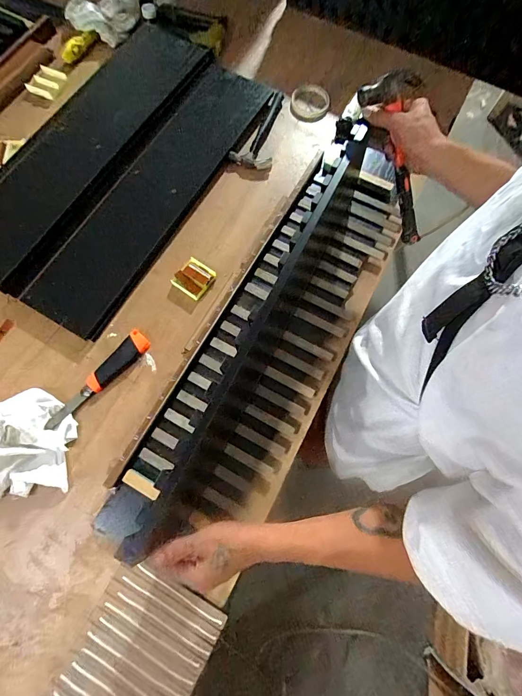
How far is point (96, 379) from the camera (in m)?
0.58
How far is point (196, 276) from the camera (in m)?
0.65
